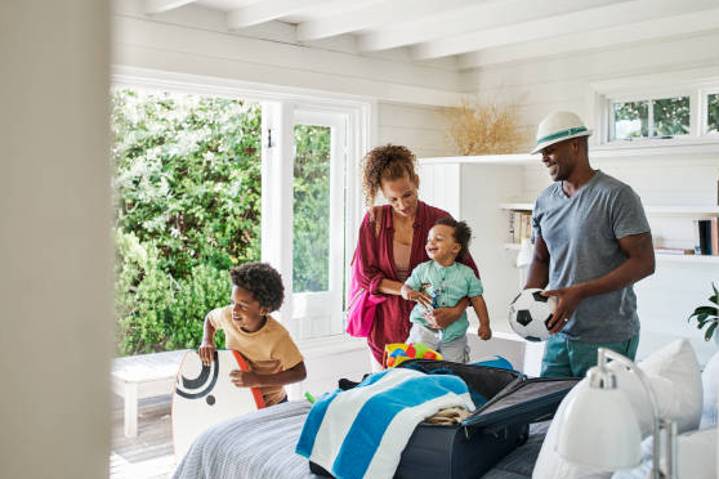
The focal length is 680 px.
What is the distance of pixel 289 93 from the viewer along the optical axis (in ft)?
13.9

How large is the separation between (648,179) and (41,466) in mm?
4295

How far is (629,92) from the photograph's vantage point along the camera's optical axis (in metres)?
4.32

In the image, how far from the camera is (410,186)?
3.17 meters

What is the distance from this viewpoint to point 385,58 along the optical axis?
186 inches

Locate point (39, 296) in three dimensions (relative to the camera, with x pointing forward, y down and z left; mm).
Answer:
(415, 35, 194)

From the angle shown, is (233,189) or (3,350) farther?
(233,189)

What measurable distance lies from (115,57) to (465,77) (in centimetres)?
498

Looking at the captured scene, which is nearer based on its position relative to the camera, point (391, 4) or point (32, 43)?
point (32, 43)

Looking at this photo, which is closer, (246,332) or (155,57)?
(246,332)

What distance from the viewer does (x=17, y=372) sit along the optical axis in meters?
0.41

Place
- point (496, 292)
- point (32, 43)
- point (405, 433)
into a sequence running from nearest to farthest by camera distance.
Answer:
1. point (32, 43)
2. point (405, 433)
3. point (496, 292)

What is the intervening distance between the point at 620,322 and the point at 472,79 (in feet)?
10.1

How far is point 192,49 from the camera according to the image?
3.80m

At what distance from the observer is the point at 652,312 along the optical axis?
4194mm

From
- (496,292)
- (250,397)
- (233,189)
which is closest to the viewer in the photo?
(250,397)

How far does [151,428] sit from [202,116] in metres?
3.52

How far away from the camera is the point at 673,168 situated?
4.09m

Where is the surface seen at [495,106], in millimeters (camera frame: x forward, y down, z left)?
(5003, -979, -998)

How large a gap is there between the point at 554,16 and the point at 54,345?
3656 mm

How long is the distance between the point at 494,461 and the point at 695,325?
2.64 meters

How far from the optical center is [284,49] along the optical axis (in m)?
4.19

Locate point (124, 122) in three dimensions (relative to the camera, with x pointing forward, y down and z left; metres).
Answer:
(6.20, -1.06, 2.13)
